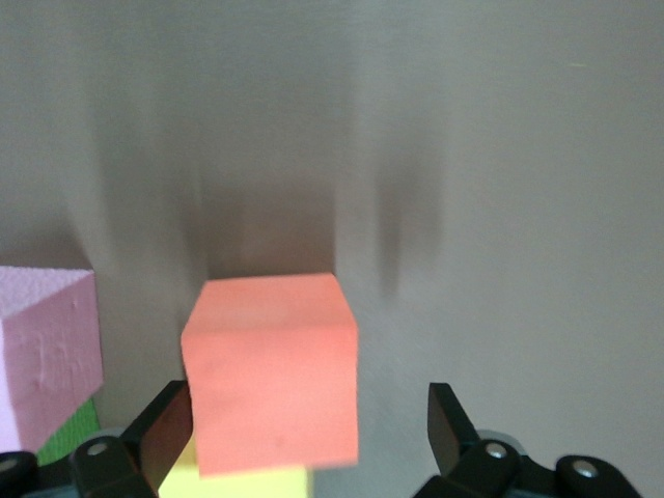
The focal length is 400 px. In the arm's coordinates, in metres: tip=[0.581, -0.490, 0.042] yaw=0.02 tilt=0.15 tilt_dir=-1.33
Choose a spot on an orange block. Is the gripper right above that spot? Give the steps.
Orange block: at (271, 370)
Going straight down, the gripper lands at: (310, 405)
Error right in the image ~ -0.012 m
Error up in the image ~ 0.026 m
Image right, in the arm's axes = (cos(yaw), sin(yaw)) = (cos(0.02), sin(0.02)) = (1.000, 0.020)
Image up, in the arm's axes = (-sin(yaw), cos(yaw)) = (-0.020, 1.000)
Move = error right * image right + error up * image up = -0.012 * (1.000, 0.020) + 0.026 * (-0.020, 1.000) = (-0.013, 0.026) m
New position = tip + move = (0.581, -0.490) + (-0.013, 0.026) = (0.568, -0.464) m
Distance to move = sqrt((-0.013)**2 + 0.026**2) = 0.029 m
Lined up (within 0.02 m)? 0.029 >= 0.02, so no
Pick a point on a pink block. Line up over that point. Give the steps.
Pink block: at (46, 354)
Going straight down, the gripper lands at: (310, 405)
Error right in the image ~ -0.110 m
Error up in the image ~ 0.021 m
Image right, in the arm's axes = (cos(yaw), sin(yaw)) = (cos(0.02), sin(0.02)) = (1.000, 0.020)
Image up, in the arm's axes = (-sin(yaw), cos(yaw)) = (-0.020, 1.000)
Move = error right * image right + error up * image up = -0.110 * (1.000, 0.020) + 0.021 * (-0.020, 1.000) = (-0.110, 0.019) m
New position = tip + move = (0.581, -0.490) + (-0.110, 0.019) = (0.471, -0.471) m
Distance to move = sqrt((-0.110)**2 + 0.019**2) = 0.112 m
Lined up before the move (within 0.02 m)? 0.112 >= 0.02, so no
